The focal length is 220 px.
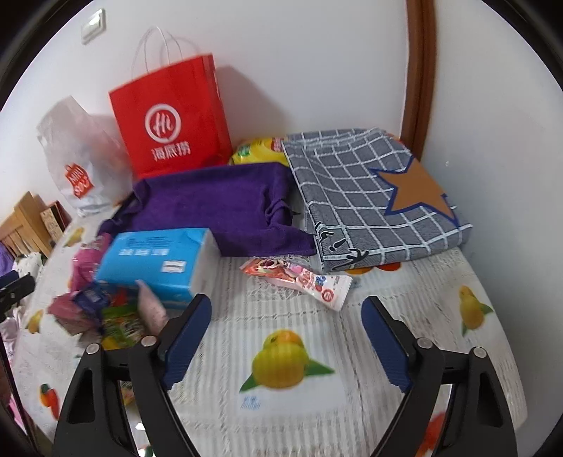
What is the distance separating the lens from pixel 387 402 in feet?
0.462

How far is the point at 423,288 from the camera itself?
0.227m

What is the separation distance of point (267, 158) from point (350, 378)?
15.99 inches

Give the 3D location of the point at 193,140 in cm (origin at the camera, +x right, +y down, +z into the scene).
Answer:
(-18.4, -19.6, 37.1)

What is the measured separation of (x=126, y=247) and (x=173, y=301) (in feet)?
0.325

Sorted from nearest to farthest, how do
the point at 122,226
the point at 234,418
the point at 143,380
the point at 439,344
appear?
the point at 143,380 < the point at 234,418 < the point at 439,344 < the point at 122,226

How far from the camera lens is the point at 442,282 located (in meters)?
0.230

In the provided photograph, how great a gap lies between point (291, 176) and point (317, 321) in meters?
0.269

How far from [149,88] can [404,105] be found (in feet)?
1.953

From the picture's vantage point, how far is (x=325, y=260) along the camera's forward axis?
0.231 metres

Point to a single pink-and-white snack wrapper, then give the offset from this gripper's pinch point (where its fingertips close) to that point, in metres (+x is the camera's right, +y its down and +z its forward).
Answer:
(299, 278), offset (0.014, 0.005, 0.102)

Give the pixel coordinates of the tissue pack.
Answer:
[158,260]

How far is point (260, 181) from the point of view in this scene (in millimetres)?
402

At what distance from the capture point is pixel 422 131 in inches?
16.82

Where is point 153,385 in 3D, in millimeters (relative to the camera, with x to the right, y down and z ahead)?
(-41, 45, 46)

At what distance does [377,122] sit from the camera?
469mm

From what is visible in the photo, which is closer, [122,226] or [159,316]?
[159,316]

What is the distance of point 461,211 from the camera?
1.178 feet

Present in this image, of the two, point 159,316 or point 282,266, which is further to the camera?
point 282,266
